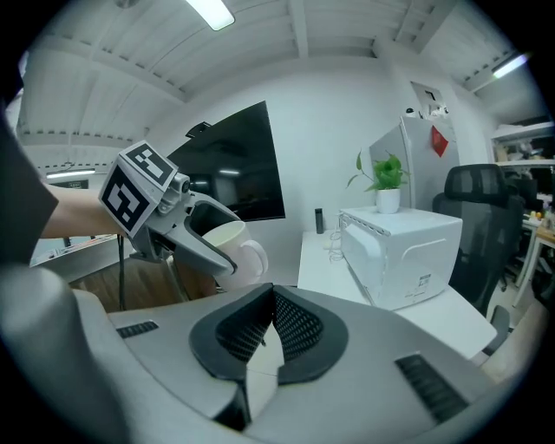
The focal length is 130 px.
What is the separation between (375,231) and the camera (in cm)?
30.7

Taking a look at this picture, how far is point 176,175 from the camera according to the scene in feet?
0.479

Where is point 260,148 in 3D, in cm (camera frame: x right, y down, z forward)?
(-7.3, -39.8, 68.0)

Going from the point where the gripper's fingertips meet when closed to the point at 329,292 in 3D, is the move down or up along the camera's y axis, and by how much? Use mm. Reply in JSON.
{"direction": "down", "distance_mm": 215}

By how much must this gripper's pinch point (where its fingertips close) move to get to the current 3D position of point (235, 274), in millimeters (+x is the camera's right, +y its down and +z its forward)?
(-45, 22, 61)

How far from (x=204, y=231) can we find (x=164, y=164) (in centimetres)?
13.8

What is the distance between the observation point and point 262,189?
73.1 cm

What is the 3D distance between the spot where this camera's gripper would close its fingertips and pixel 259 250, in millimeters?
72

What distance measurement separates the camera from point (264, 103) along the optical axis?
2.000 feet

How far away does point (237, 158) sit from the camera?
73.9cm

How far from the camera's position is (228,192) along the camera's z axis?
0.813 metres

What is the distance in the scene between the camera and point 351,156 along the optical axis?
3.341ft

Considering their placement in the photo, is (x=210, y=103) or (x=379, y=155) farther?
(x=210, y=103)

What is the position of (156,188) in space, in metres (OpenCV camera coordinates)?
(-0.116, -0.031, 0.102)

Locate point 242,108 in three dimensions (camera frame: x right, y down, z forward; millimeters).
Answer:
(-338, -1200, 1150)

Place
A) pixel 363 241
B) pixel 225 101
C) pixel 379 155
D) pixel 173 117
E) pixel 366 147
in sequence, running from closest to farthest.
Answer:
1. pixel 363 241
2. pixel 379 155
3. pixel 366 147
4. pixel 225 101
5. pixel 173 117

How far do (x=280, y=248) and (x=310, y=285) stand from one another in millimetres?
857

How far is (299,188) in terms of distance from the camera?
46.76 inches

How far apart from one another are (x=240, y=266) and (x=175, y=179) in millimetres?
144

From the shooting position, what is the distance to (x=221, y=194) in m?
0.834

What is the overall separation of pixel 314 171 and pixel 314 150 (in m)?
0.195

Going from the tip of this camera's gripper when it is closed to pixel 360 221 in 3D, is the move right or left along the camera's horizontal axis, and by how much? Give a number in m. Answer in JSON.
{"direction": "right", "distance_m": 0.306}

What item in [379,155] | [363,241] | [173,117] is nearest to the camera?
[363,241]

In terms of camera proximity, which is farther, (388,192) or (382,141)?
(382,141)

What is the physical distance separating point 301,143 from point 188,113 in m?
1.596

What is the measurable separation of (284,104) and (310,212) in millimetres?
1108

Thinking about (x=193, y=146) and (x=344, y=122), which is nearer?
(x=193, y=146)
